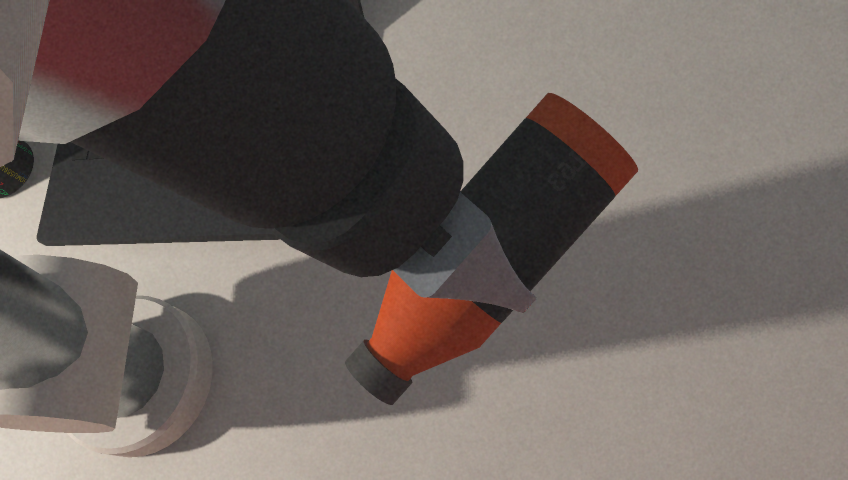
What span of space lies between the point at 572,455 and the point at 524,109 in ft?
0.967

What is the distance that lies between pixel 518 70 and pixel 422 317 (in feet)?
1.392

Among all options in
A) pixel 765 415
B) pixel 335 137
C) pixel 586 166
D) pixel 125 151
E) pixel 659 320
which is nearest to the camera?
pixel 125 151

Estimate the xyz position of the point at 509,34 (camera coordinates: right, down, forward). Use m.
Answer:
(0.078, -0.187, 0.734)

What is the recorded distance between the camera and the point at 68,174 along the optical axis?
2.540 ft

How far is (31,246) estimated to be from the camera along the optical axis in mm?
769

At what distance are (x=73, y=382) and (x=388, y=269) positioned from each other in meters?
0.387

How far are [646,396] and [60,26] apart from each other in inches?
21.51

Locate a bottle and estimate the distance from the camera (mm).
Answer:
(530, 227), 342 mm

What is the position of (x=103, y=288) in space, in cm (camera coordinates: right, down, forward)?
(-22.6, 3.4, 56.9)

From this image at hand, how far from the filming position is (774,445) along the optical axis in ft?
1.871

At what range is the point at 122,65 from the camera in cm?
13.5

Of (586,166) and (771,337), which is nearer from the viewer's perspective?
(586,166)

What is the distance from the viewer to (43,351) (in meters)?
0.506

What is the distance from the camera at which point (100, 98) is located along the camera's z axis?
0.139m

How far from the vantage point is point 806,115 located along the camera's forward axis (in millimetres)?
648

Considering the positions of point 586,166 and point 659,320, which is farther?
point 659,320

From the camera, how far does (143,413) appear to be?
646 mm
